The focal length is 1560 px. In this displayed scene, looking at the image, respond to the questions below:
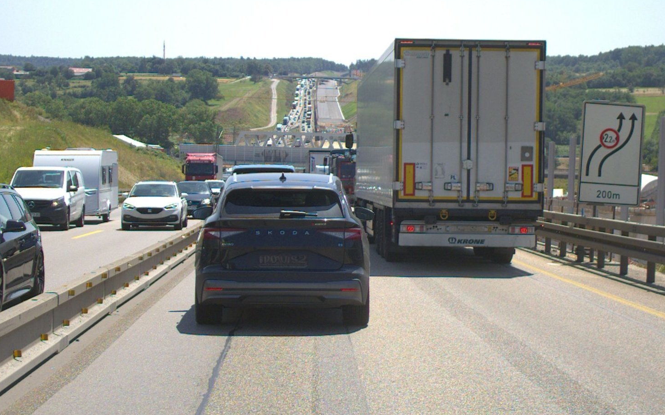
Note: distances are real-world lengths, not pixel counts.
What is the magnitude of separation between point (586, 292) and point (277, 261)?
325 inches

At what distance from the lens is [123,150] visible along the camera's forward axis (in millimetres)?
54346

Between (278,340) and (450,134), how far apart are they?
12117mm

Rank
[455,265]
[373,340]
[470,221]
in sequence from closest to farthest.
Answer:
[373,340]
[455,265]
[470,221]

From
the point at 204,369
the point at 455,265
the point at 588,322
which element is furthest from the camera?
the point at 455,265

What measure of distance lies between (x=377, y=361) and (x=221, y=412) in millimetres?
3114

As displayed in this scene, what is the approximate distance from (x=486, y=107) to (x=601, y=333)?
34.8 feet

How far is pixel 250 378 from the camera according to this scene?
1201 centimetres

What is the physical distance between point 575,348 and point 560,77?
12.3 metres

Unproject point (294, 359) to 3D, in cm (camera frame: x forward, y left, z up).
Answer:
(1336, 32, -129)

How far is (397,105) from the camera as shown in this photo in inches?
1161

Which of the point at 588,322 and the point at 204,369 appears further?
the point at 588,322

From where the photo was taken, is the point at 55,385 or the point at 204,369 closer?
the point at 55,385

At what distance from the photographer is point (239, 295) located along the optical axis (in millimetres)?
15148

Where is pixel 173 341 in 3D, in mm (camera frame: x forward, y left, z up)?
(14604, 1492, -1250)

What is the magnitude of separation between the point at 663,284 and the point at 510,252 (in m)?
5.22

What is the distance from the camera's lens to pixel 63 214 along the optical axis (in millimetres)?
45447

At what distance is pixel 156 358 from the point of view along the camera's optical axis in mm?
13395

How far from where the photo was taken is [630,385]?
11.9 metres

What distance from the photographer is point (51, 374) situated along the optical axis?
12175 mm

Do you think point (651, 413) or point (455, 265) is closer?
point (651, 413)

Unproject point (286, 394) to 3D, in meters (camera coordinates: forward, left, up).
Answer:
(11.11, 0.33, -1.32)

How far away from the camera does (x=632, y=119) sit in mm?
30697
